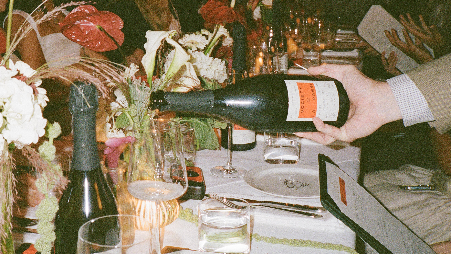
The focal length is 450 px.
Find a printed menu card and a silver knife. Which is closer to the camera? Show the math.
Printed menu card: pixel (365, 213), depth ≈ 63.0 cm
Silver knife: pixel (288, 205), depth ≈ 69.3 cm
Compare the depths: 63.0 < 69.3
Closer: printed menu card
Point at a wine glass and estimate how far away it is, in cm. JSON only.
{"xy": [228, 166], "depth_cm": 89.3}
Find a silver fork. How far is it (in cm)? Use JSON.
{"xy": [240, 207], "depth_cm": 60.6}
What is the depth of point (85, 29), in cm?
59.8
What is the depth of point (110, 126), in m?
0.780
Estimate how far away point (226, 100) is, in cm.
81.1
